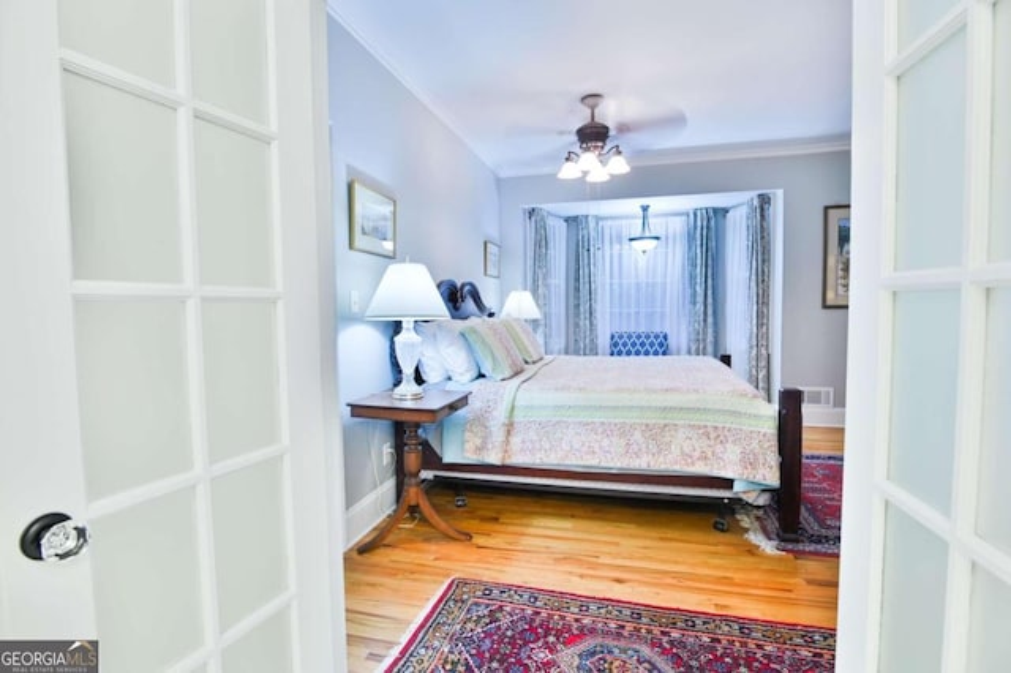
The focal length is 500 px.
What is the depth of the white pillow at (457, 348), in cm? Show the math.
Edges: (442, 321), (468, 382)
Physical size ≈ 41.1 cm
Apparent size = √((468 - 442)² + (382 - 321)²) = 66 px
Distance = focal length · physical size / apparent size = 500 · 41.1 / 66 = 311.4 cm
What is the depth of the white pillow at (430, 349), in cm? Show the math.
Edges: (422, 322), (435, 383)
Physical size ≈ 39.2 cm
Apparent size = √((435 - 422)² + (383 - 322)²) = 62 px
Distance = focal length · physical size / apparent size = 500 · 39.2 / 62 = 316.1 cm
